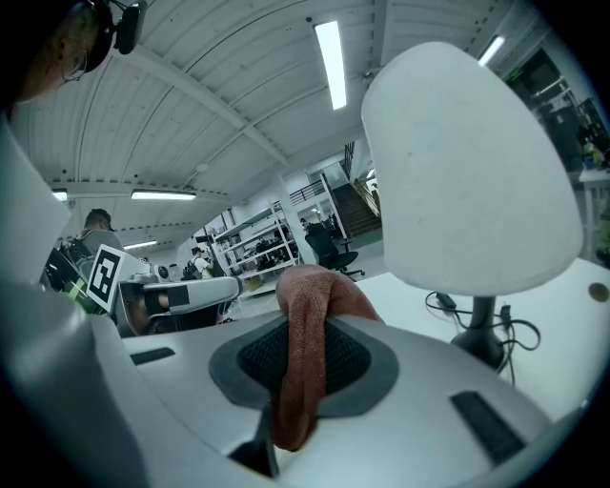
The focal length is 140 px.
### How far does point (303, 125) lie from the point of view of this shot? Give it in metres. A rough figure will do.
Depth: 2.21 metres.

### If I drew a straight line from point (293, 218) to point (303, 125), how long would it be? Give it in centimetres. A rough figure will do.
193 centimetres or so.

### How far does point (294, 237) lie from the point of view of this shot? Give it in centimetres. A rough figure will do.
That's 325 centimetres.

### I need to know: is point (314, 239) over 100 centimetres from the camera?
Yep

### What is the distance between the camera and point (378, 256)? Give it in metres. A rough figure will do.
Roughly 2.78 metres.

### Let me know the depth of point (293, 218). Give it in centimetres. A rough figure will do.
Estimated at 324 centimetres.

